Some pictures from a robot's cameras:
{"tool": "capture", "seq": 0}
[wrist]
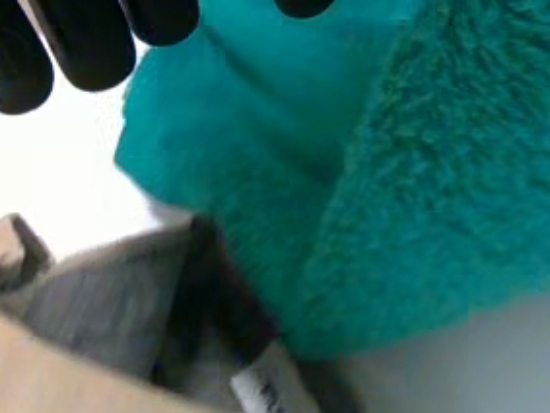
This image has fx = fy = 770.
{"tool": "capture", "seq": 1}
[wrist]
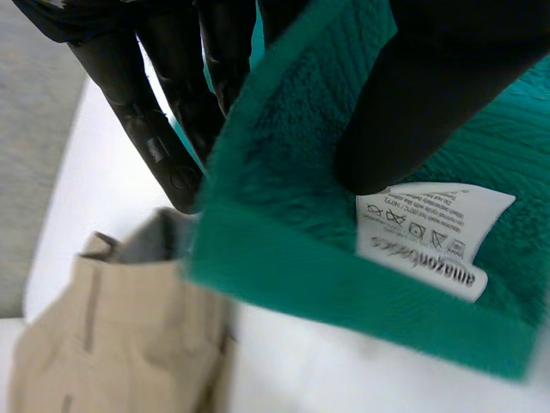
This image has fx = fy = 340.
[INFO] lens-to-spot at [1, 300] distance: 55 centimeters.
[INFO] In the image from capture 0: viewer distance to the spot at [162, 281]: 18 centimeters.
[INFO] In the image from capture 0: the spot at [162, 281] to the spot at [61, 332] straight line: 3 centimeters.
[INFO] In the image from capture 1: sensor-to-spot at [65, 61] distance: 53 centimeters.
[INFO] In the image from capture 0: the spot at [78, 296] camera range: 17 centimeters.
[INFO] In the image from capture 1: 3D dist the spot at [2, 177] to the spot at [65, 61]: 20 centimeters.
